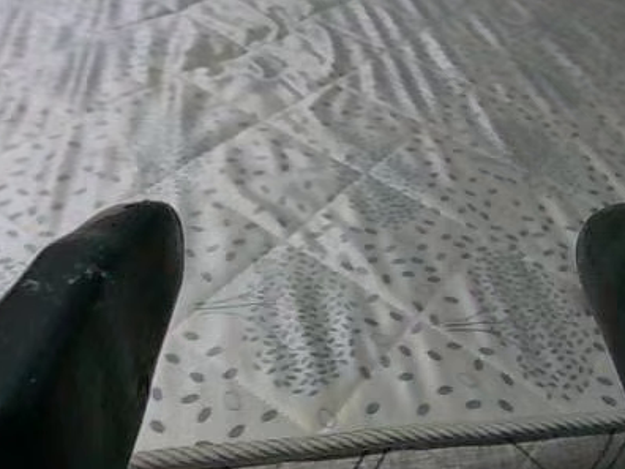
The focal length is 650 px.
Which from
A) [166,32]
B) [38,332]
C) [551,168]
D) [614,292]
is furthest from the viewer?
[166,32]

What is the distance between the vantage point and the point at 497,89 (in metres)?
0.602

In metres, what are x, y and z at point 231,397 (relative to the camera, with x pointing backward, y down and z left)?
(-0.330, 0.082, 0.041)

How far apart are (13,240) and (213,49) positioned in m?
0.273

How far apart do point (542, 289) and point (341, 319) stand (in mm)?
137

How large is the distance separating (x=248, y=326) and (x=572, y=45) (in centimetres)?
55.0

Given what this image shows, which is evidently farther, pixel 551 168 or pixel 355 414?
pixel 551 168

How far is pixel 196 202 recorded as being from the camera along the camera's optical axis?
0.428 meters

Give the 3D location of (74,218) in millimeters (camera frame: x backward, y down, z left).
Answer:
(-407, -10, 148)

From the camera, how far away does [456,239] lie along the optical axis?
0.434 m

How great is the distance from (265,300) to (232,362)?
0.045 metres

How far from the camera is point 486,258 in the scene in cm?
42.5

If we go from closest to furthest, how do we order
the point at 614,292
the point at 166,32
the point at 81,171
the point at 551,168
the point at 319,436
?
the point at 614,292
the point at 319,436
the point at 81,171
the point at 551,168
the point at 166,32

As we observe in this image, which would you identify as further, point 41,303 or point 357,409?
point 357,409

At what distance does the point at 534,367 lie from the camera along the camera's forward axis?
1.198 feet

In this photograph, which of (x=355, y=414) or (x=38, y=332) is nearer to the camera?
(x=38, y=332)

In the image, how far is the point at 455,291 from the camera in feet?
1.311

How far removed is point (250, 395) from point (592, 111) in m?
0.450

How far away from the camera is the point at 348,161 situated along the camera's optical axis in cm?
48.3

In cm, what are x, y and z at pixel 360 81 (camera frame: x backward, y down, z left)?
(-57.6, -13.9, -4.4)

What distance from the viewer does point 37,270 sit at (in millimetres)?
73

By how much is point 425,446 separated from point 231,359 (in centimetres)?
10.9

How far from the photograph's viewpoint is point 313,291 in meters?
0.386
